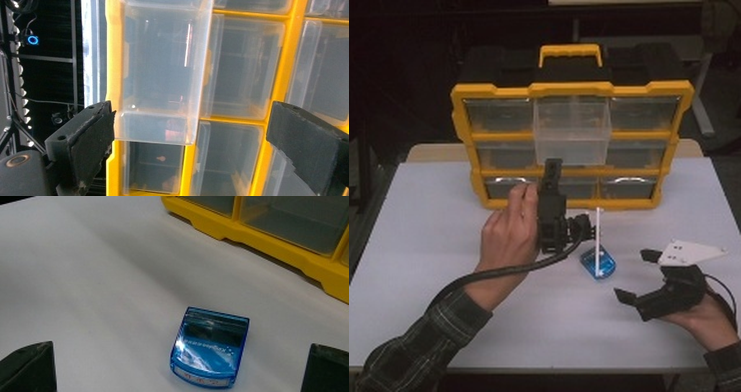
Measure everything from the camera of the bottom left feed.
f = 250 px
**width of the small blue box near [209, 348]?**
4.7 centimeters

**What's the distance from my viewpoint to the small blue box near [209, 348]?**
17.8 centimeters

